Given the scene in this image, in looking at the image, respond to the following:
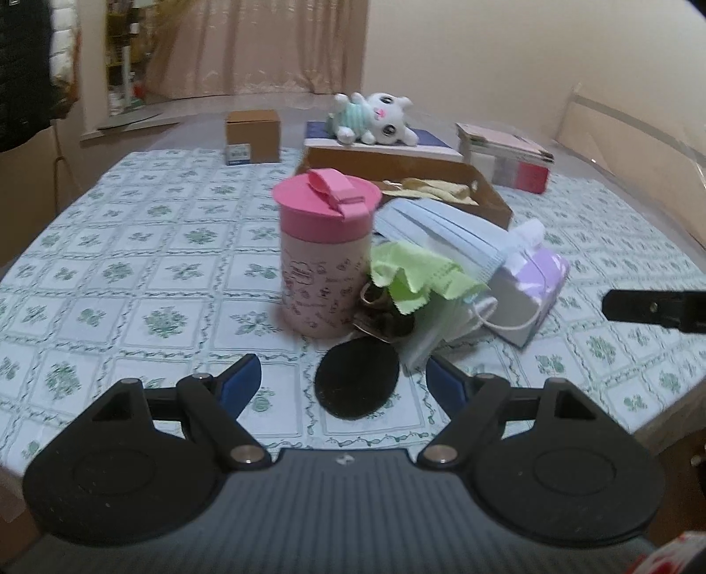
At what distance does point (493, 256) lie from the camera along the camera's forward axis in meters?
0.267

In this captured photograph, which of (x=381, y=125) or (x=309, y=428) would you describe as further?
(x=381, y=125)

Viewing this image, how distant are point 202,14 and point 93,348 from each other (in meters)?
2.285

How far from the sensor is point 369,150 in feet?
2.150

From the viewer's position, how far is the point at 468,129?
746 millimetres

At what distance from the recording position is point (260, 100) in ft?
5.425

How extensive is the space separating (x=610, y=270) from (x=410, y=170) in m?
0.435

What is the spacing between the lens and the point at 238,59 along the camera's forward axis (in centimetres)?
172.5

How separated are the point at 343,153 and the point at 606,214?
0.748m

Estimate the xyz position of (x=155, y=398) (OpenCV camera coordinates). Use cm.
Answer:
(-5.8, 3.6, 8.5)

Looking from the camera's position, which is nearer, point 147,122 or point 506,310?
point 506,310

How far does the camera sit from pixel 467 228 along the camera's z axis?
0.305 m

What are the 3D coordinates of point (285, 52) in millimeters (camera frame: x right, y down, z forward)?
(-381, -1485, 1759)

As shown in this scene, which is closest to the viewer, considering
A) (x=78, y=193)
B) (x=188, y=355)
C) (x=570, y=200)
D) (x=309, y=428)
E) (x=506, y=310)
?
(x=309, y=428)

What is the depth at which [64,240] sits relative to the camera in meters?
0.397

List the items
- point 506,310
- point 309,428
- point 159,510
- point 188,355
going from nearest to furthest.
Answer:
point 159,510 → point 309,428 → point 188,355 → point 506,310

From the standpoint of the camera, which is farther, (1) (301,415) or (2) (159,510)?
(1) (301,415)

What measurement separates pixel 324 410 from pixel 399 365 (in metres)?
0.075

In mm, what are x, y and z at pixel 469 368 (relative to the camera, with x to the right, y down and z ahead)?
(120, 85, 292)

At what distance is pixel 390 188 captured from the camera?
61.1 cm

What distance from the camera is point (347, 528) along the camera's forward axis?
0.136 ft

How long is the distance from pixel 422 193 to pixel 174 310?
0.410 metres

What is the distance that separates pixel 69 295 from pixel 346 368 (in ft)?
1.185
